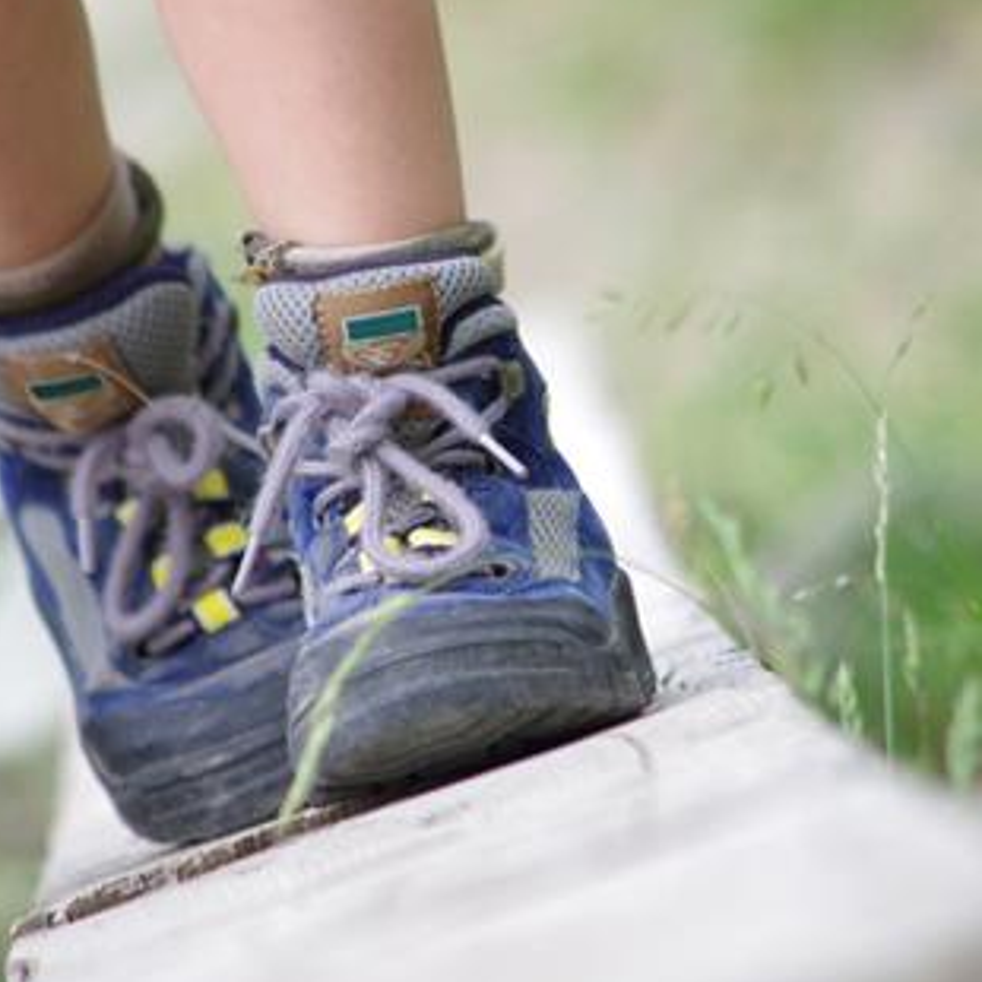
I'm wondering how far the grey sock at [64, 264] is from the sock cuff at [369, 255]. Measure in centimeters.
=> ~18.3 cm
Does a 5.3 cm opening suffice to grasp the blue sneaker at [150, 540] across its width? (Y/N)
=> N.
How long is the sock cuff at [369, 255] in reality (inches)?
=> around 2.5 in
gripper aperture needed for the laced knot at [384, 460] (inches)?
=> Around 2.4 in, I'd say.
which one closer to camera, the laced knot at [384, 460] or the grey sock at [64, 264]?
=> Closer: the laced knot
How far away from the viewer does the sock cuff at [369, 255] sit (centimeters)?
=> Looks like 111.7 cm.
